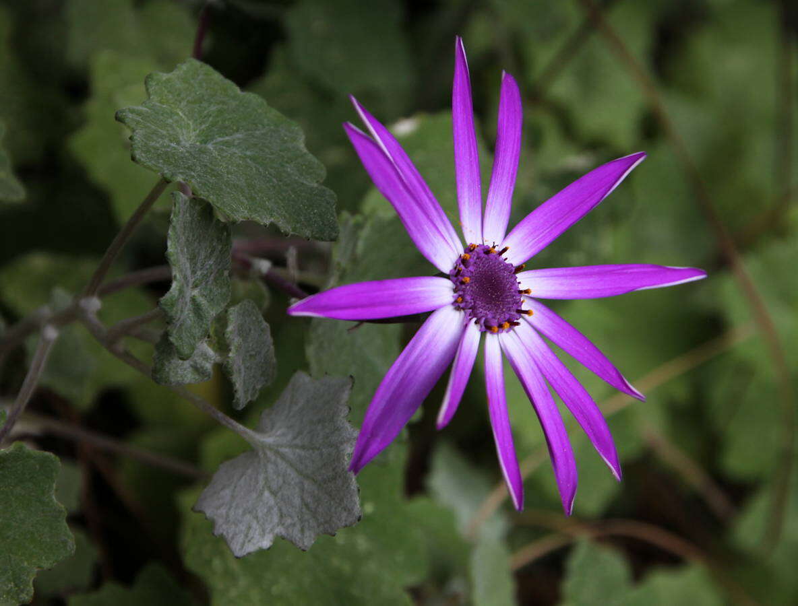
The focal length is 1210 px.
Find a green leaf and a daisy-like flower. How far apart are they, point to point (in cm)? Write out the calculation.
Green leaf: at (230, 151), depth: about 12.3 cm
Daisy-like flower: at (489, 292), depth: about 12.8 cm
Gap across the image: about 3.0 cm
Depth gap = 12.8 - 12.3 = 0.5 cm
Straight-line distance = sqrt(gap across the image^2 + depth gap^2) = sqrt(3.0^2 + 0.5^2) = 3.0 cm
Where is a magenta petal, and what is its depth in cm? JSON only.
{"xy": [466, 149], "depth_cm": 12.3}
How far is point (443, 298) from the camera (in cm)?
12.4
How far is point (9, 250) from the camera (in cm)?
18.9
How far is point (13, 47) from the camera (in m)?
0.188
